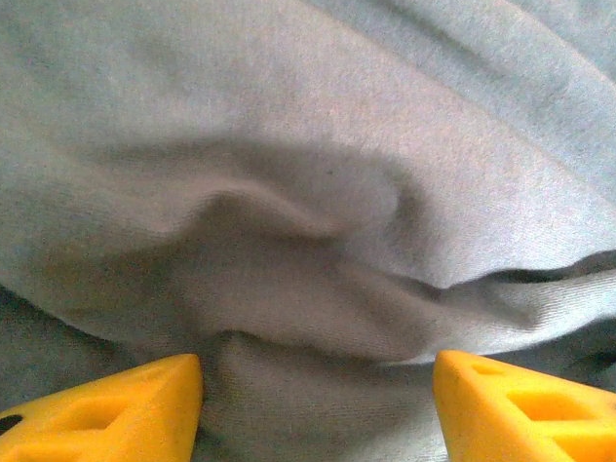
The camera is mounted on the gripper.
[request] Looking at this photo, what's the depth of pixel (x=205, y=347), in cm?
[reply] approx. 10.1 centimetres
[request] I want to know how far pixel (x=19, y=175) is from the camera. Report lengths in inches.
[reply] approx. 3.6 inches
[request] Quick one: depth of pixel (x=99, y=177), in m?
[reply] approx. 0.097 metres
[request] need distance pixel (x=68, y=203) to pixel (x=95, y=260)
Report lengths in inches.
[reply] approx. 0.6 inches
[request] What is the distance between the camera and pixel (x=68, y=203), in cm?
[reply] approx. 9.1 centimetres
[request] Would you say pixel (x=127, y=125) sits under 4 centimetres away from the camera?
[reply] nope
